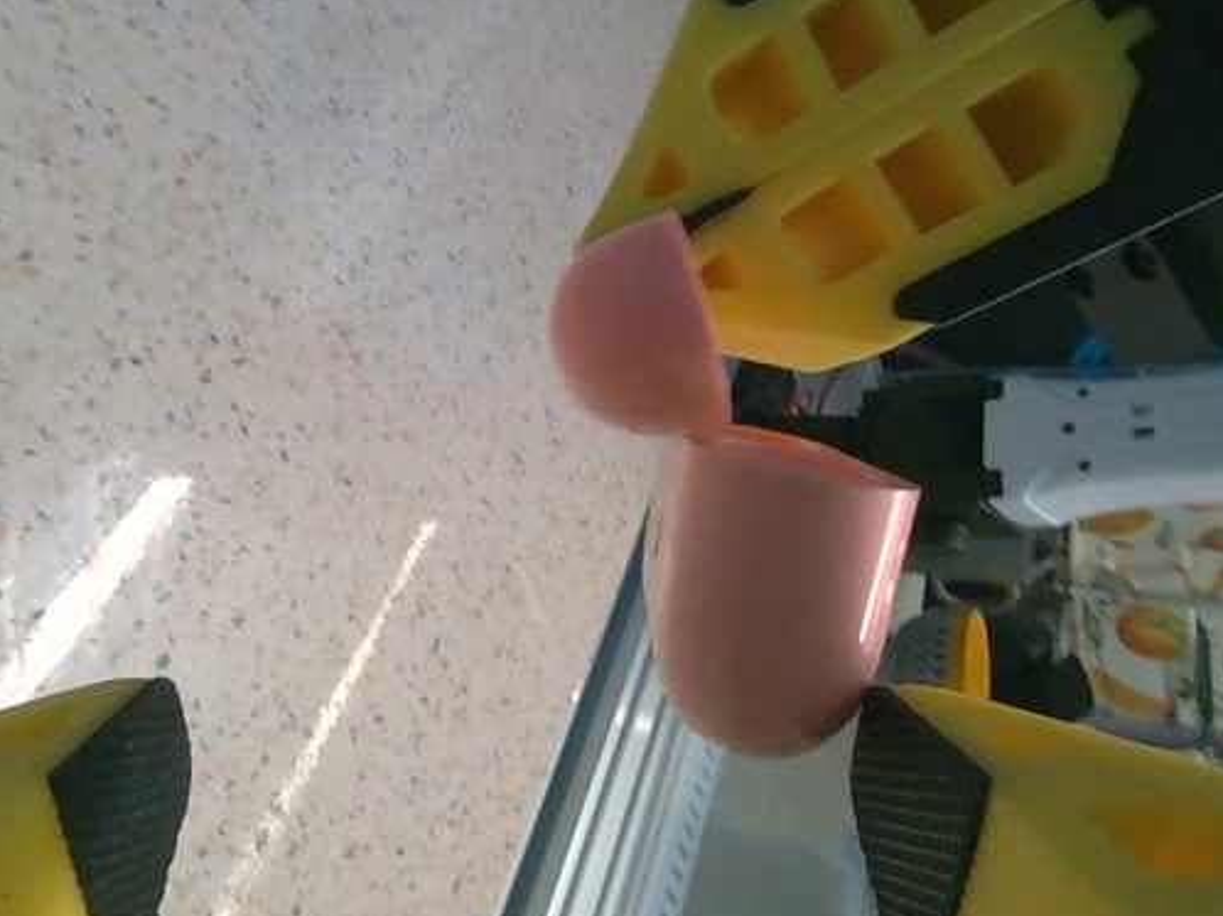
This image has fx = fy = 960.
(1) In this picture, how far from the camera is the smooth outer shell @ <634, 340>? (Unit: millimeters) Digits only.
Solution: 89
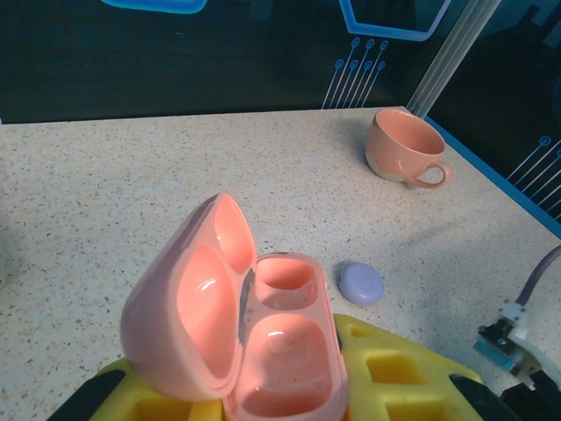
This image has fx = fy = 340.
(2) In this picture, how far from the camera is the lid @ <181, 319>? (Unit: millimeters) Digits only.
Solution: 58
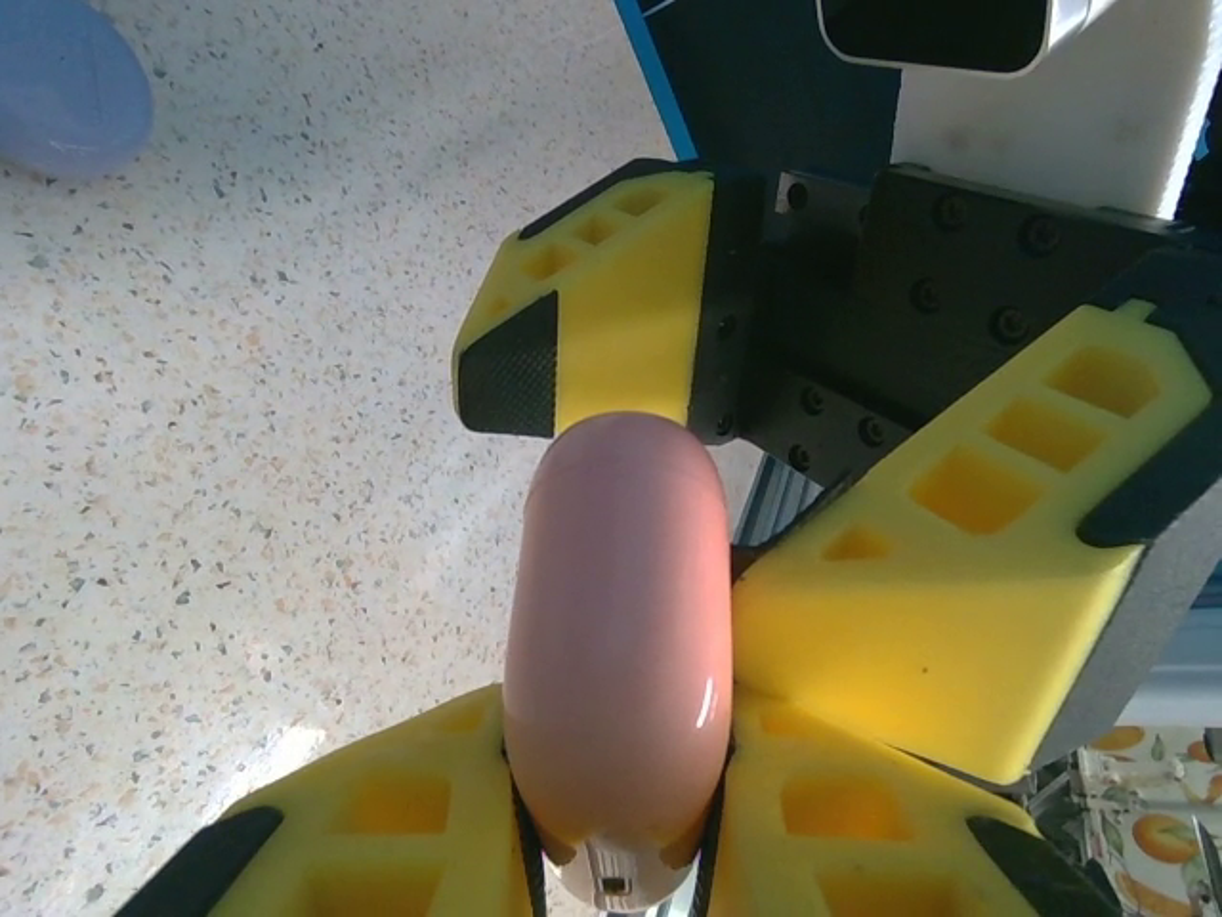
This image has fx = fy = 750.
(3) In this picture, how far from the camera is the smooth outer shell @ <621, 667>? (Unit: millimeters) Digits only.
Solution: 60
